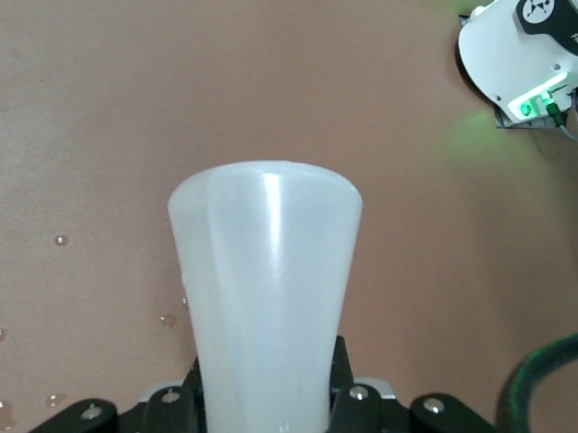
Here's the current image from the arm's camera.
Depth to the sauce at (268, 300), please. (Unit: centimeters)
Its depth is about 12.9 cm.

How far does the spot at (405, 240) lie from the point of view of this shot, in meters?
Close to 0.448 m.

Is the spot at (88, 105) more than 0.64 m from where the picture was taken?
no

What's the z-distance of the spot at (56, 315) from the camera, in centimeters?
Depth: 30.2 cm.

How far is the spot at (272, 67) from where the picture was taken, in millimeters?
Roughly 441 mm.

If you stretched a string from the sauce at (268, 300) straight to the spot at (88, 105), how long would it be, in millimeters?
That's roughly 299 mm.

